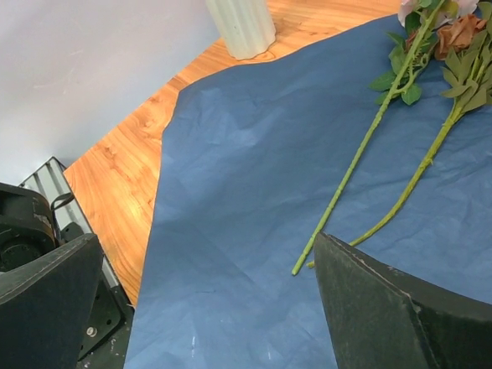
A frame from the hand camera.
Operator: If a perception system reported the flower at (457, 33)'s side relative to the gripper in the camera view with left and right swapped by a bug, which side would it report, right or left?
A) left
B) right
Robot: A
Operator: If the flower at (457, 33) slid straight away from the gripper, which way would it move across this image, right or left?
A) right
B) left
Robot: A
